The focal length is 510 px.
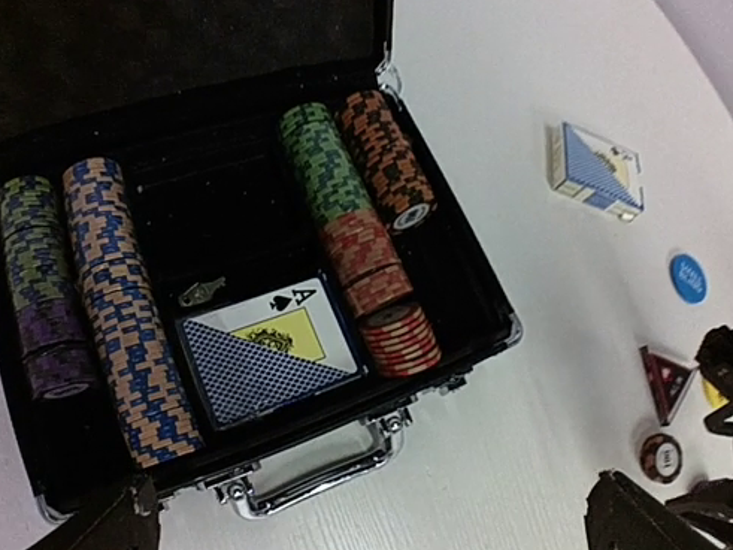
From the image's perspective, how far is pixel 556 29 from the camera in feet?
1.694

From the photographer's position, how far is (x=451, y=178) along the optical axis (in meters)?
0.389

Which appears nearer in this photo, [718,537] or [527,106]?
[718,537]

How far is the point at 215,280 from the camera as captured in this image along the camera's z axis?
302 millimetres

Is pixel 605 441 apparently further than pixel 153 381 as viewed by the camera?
Yes

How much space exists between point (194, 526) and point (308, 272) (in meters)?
0.165

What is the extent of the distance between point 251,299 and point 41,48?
19.6 cm

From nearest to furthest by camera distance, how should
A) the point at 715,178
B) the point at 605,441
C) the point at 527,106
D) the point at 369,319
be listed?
the point at 369,319 < the point at 605,441 < the point at 527,106 < the point at 715,178

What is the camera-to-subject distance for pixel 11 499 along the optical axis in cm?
22.7

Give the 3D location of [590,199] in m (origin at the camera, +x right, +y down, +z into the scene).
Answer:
(0.194, -0.064, 0.409)

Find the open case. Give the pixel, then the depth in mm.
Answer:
(166, 5), 259 mm

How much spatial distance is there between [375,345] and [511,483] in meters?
0.138

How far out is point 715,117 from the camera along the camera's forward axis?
56.5 cm

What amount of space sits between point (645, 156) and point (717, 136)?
0.191m

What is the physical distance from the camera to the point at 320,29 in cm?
32.1

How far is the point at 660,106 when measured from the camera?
524mm

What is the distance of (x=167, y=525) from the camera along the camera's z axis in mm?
251

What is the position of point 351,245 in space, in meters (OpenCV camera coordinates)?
(-0.009, -0.017, 0.295)
